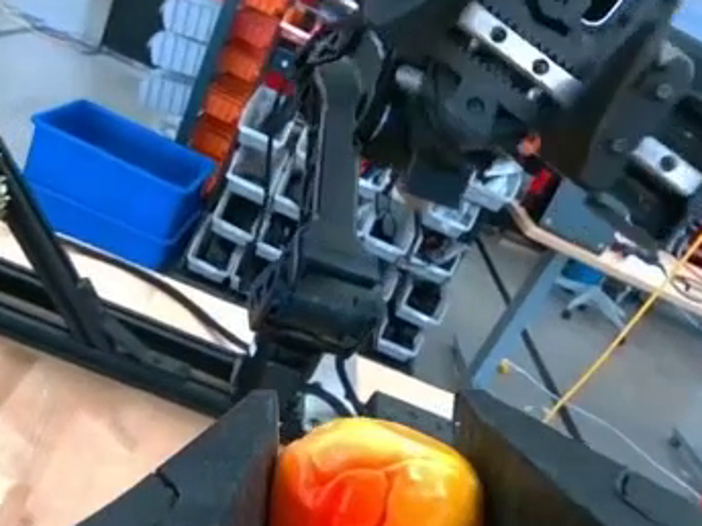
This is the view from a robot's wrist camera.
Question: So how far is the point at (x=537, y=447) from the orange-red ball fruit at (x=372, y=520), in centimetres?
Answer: 2.2 cm

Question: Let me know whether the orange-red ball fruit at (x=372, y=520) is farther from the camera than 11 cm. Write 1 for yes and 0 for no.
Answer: 0

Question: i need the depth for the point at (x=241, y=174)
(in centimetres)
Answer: 214.7 cm

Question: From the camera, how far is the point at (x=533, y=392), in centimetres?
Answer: 292.4 cm

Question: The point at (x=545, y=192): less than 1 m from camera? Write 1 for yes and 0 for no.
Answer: 0

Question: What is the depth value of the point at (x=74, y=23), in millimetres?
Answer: 4504 mm

